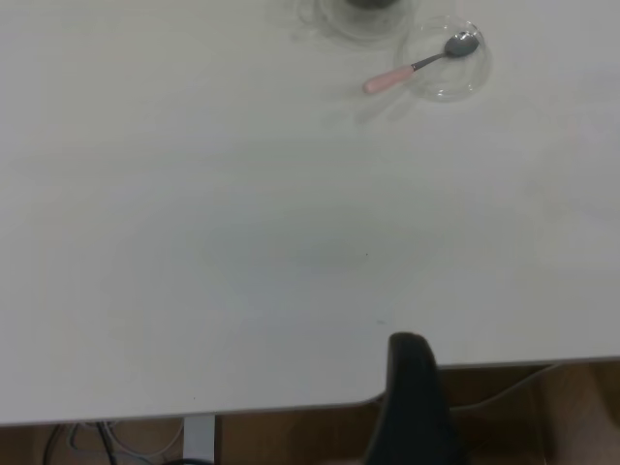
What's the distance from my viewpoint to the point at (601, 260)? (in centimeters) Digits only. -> 49.6
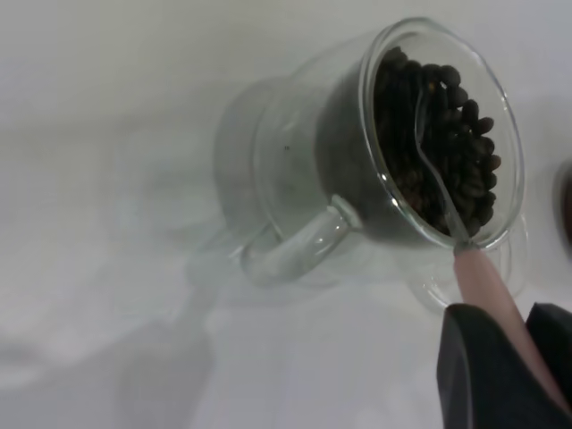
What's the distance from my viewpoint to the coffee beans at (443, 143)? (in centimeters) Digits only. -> 21.4
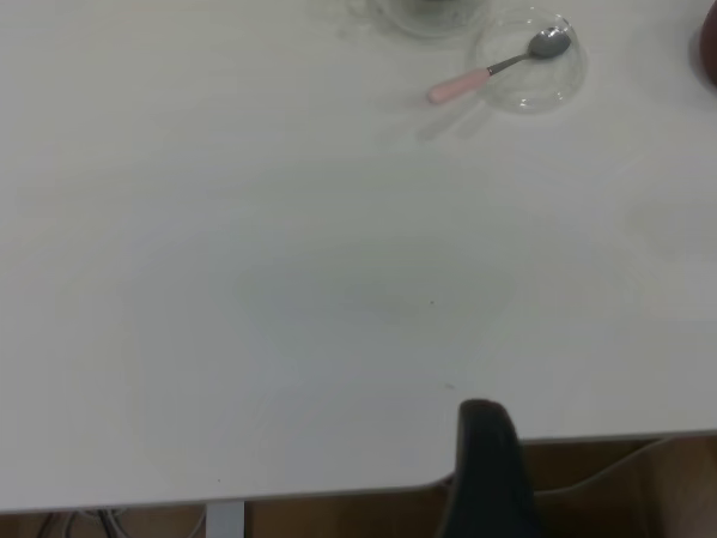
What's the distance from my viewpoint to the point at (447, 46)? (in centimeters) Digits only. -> 58.1
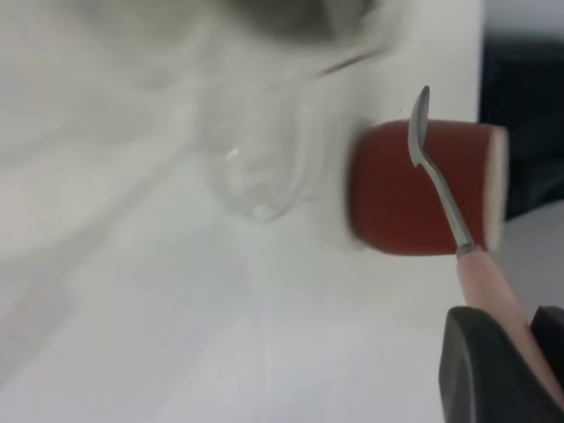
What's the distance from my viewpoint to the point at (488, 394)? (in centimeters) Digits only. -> 9.1
